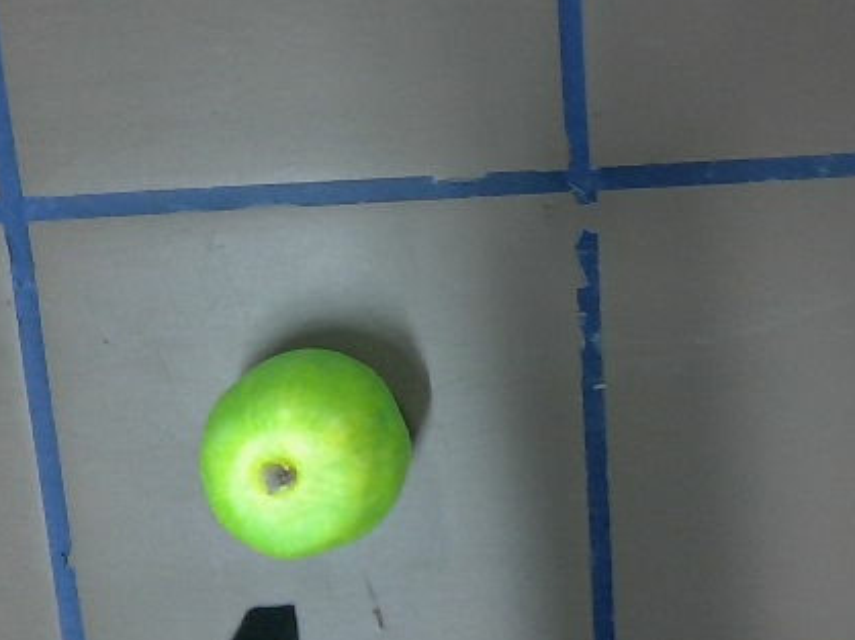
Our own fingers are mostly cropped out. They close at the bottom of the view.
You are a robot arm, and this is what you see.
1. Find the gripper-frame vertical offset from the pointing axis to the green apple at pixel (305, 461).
The gripper should go 3.1 cm down.
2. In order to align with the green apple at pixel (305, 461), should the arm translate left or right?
The answer is left.
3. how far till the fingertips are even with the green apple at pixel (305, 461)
Looks like 19.1 cm.
